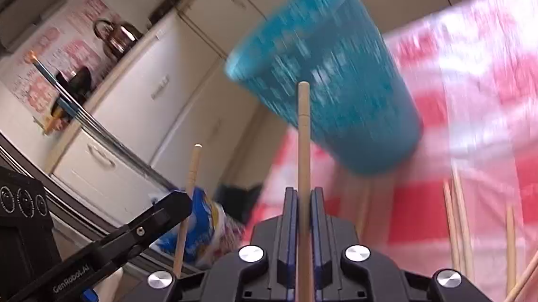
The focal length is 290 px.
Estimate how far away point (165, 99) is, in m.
1.220
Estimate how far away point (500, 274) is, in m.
0.136
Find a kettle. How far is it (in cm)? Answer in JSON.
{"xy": [119, 36], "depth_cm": 130.7}
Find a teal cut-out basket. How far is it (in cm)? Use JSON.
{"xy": [324, 40], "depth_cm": 18.2}
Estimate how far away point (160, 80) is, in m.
1.214
